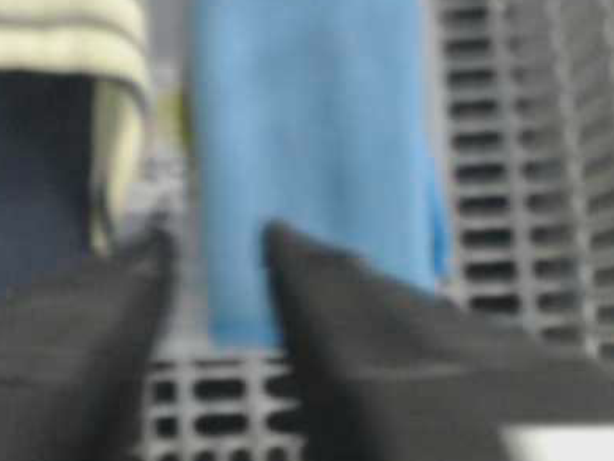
Prompt: Am I right that the spot at (310, 30) is closer to the camera than the spot at (526, 241), or not? Format: JSON
Response: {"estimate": true}

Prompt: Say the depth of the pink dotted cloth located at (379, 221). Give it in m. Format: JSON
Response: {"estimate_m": null}

Prompt: Please report the distance between the lens and the cloth located at (307, 68). Give it in m. Format: JSON
Response: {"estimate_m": 0.319}

